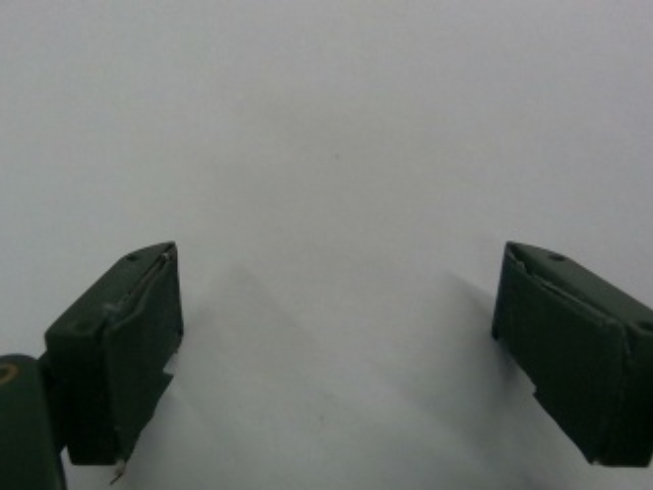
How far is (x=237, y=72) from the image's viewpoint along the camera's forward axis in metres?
0.14

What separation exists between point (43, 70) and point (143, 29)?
0.04 m

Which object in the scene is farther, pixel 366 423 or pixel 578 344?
pixel 366 423

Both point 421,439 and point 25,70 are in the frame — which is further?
point 25,70

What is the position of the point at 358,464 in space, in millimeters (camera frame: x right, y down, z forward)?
(6, 45, 92)

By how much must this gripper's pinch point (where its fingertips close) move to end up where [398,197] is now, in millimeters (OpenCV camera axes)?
(18, -20, 12)

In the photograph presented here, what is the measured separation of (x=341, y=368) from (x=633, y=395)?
0.06 meters

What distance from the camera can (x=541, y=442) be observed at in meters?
0.10

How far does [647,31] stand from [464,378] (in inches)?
6.03

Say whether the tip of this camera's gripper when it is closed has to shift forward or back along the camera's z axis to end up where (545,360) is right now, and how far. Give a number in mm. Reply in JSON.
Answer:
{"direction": "back", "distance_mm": 35}

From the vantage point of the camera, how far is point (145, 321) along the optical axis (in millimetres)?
69

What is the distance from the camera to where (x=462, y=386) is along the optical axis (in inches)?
3.98

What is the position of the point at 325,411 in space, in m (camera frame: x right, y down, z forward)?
(0.000, 0.036, 0.096)

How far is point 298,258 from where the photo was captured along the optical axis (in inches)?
4.48

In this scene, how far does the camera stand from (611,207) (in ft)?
0.42

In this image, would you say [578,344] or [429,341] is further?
[429,341]

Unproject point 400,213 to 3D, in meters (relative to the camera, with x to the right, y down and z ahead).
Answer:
(0.020, -0.009, 0.122)

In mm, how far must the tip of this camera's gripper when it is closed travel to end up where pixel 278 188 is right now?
29

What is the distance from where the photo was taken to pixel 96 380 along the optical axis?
0.192 ft

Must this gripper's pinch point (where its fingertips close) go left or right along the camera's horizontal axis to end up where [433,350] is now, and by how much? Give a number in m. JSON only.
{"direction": "right", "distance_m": 0.022}

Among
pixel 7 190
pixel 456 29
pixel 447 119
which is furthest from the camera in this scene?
pixel 456 29

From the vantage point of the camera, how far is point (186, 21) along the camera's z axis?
159 mm

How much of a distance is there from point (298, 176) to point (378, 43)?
65 mm

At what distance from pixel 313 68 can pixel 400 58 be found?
1.21 inches

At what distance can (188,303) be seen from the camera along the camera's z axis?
10.6cm

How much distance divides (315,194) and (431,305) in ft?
0.14

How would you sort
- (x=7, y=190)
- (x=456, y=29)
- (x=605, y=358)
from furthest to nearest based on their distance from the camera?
(x=456, y=29)
(x=7, y=190)
(x=605, y=358)
